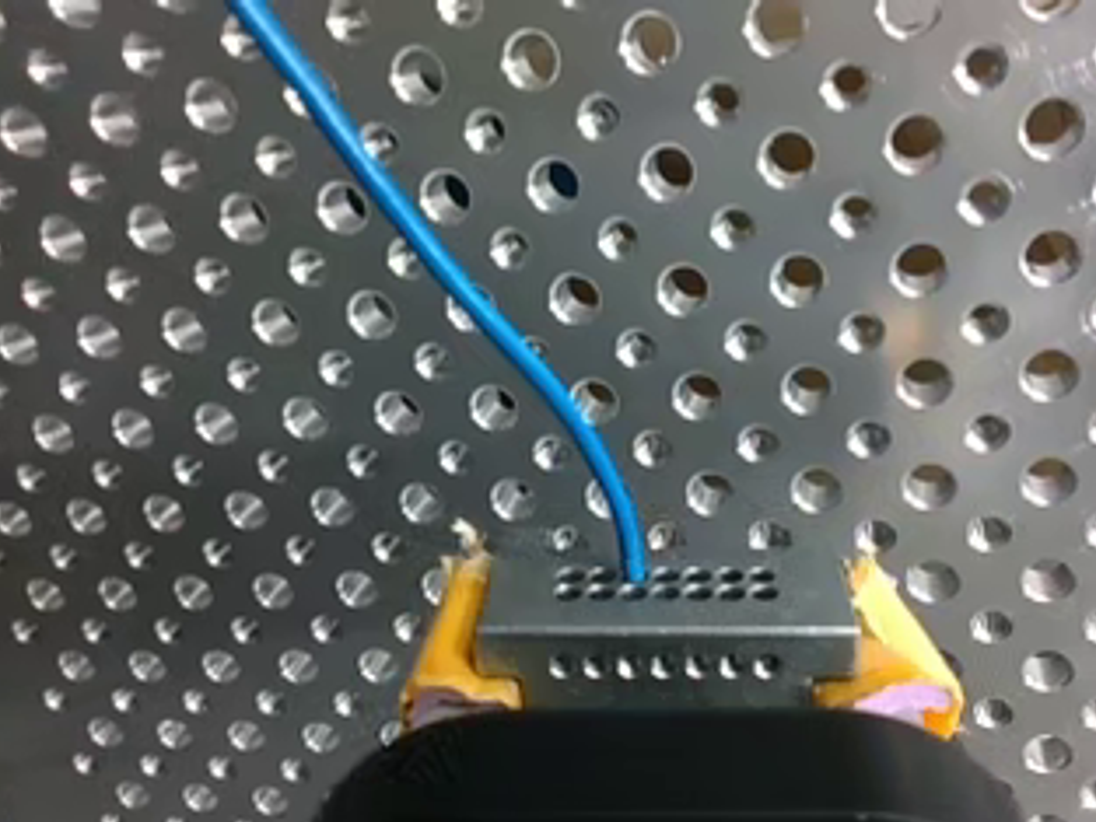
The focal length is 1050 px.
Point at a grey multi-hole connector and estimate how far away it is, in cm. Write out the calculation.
Pixel: (723, 634)
Edges: (477, 633), (856, 633)
Apparent span = 856 - 477 = 379 px
Actual span ≈ 4.0 cm
Distance from the camera = focal length · actual span / apparent span = 1050 · 4.0 / 379 = 11.1 cm
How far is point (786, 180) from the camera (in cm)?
17.6
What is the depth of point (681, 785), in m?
0.077
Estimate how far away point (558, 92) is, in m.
0.174
